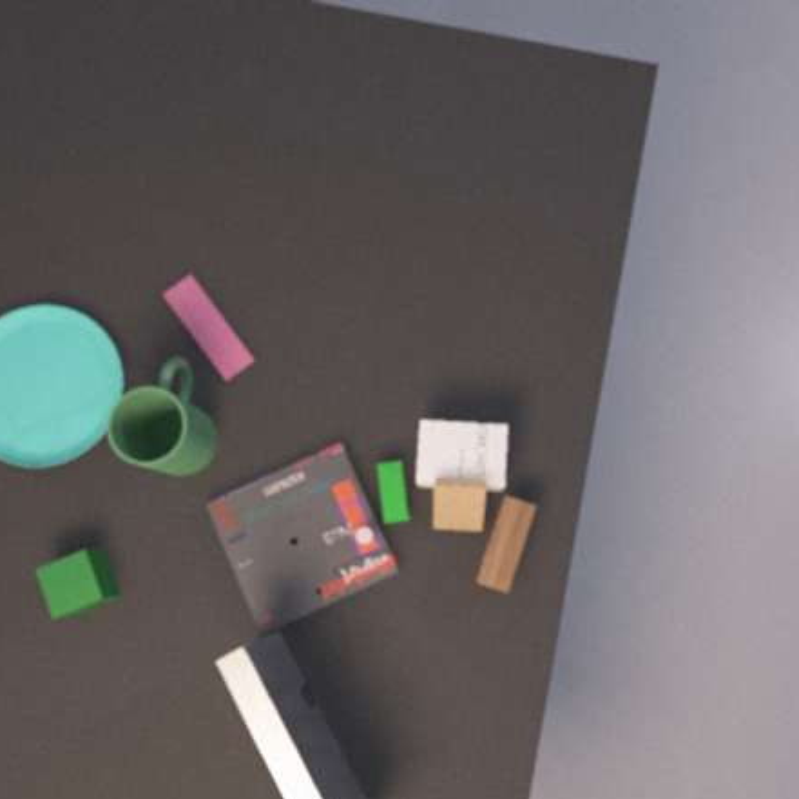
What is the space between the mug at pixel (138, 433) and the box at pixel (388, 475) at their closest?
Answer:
approximately 160 mm
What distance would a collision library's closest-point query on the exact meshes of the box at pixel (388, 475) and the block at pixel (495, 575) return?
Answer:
approximately 80 mm
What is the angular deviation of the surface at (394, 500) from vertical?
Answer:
approximately 90°
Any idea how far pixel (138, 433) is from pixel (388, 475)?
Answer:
approximately 240 mm
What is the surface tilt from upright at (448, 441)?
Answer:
approximately 90°
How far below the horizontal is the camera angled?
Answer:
approximately 80°
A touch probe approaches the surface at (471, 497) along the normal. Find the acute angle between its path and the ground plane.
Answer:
approximately 31°
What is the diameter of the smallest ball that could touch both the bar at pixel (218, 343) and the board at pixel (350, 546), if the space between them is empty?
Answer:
approximately 106 mm
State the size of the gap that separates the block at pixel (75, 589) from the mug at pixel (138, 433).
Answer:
approximately 93 mm
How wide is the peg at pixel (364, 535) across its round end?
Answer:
approximately 15 mm
